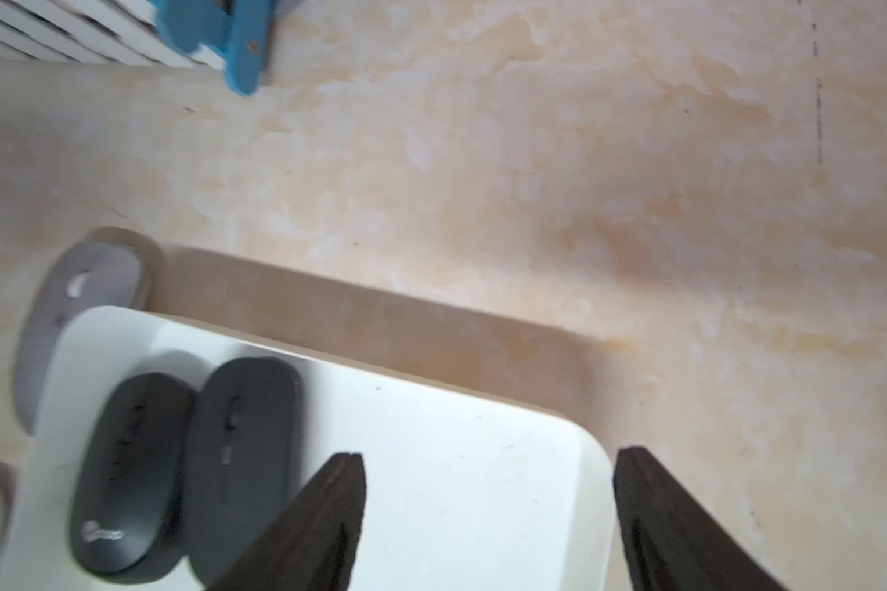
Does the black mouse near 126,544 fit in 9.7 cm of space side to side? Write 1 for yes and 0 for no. 1
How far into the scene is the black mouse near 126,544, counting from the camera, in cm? 18.3 cm
